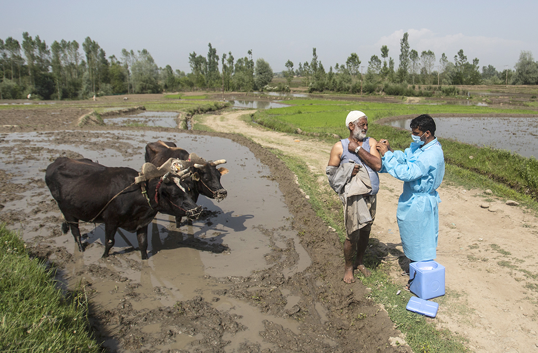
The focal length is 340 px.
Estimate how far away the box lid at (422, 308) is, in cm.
361.7
